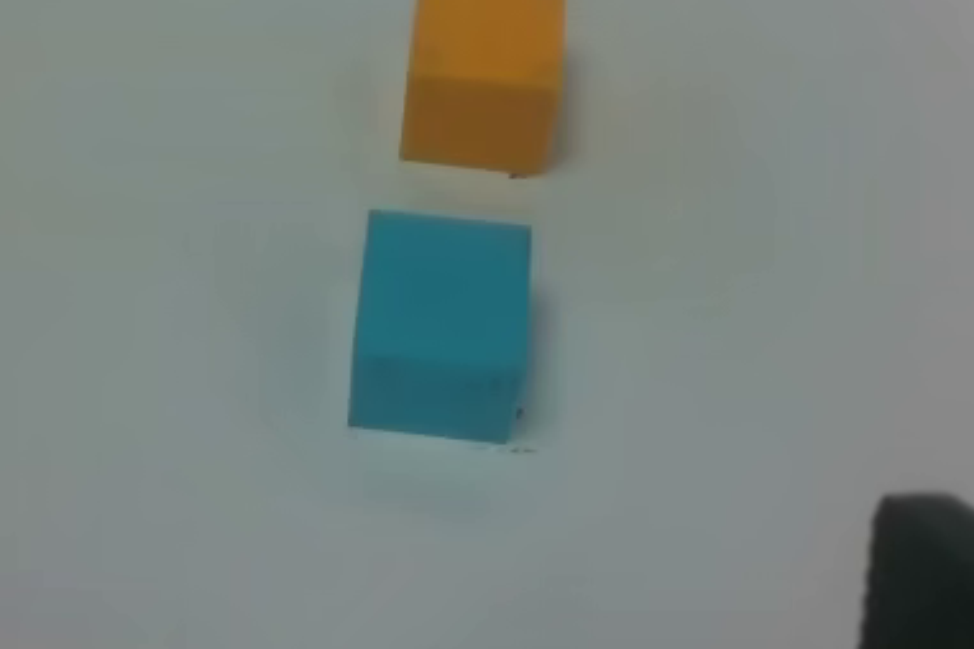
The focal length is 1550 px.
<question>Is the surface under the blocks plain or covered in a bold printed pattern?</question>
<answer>Plain, no bold pattern</answer>
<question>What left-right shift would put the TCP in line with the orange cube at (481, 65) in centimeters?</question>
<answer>4.7 right</answer>
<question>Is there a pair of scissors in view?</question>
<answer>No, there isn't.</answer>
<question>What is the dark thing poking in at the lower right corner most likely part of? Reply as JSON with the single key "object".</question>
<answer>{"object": "gripper finger"}</answer>
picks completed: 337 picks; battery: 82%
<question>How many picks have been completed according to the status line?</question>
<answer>337 picks have been completed.</answer>
